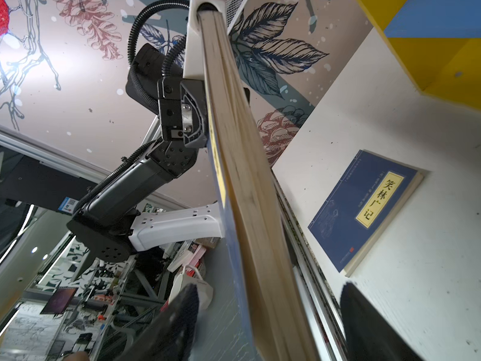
### If the book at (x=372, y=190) gets towed away from the middle of the image, which side goes first, right or left?
right

### In a left-right mirrored copy of this photo, which side shows the book, right or left?
left

